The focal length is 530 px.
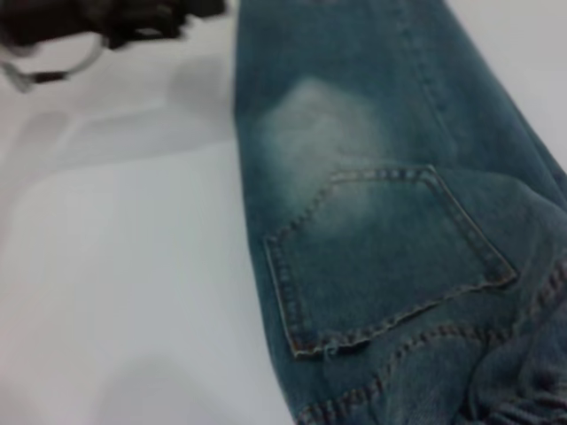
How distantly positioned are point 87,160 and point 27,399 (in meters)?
0.222

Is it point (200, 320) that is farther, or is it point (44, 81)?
point (44, 81)

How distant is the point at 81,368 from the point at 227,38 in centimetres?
34.0

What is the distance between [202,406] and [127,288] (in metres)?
0.120

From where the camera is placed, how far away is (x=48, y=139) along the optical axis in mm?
553

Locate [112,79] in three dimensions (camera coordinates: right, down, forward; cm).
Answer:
(-18.8, -14.3, 57.3)

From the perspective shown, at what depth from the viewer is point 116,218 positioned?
0.461 meters

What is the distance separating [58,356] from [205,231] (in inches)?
5.61

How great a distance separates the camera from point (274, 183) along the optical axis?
42.0 centimetres

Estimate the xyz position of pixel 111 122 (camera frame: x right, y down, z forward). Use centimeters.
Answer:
(-17.6, -9.0, 53.4)

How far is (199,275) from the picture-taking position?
0.399 meters

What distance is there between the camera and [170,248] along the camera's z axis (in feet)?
1.387

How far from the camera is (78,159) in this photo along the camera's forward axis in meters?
0.520

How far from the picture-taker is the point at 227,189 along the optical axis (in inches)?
17.15

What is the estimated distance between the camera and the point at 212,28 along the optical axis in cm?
56.4

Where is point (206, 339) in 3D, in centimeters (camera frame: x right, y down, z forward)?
(-5.7, 8.6, 36.8)

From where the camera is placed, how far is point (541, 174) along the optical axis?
35.1 centimetres

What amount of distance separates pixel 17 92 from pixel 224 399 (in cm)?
46.7

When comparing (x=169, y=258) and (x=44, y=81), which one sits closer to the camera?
(x=169, y=258)

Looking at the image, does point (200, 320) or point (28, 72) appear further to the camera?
point (28, 72)

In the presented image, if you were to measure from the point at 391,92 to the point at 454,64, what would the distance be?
0.170 feet
